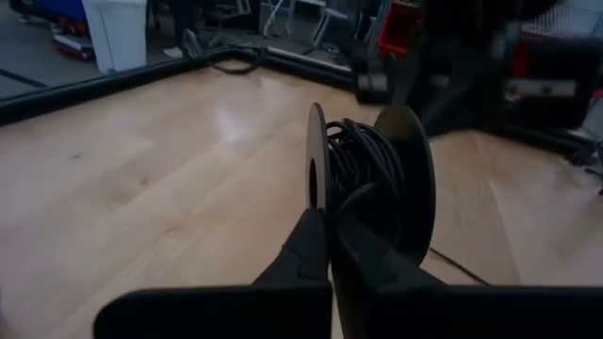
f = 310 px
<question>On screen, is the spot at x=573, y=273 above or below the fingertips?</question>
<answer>below</answer>
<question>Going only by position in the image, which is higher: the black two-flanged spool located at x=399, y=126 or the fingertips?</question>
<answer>the black two-flanged spool located at x=399, y=126</answer>
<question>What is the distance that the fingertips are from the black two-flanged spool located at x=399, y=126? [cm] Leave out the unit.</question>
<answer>5.4</answer>
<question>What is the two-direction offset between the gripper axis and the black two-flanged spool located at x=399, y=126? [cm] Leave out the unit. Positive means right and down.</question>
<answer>3.1, -2.9</answer>
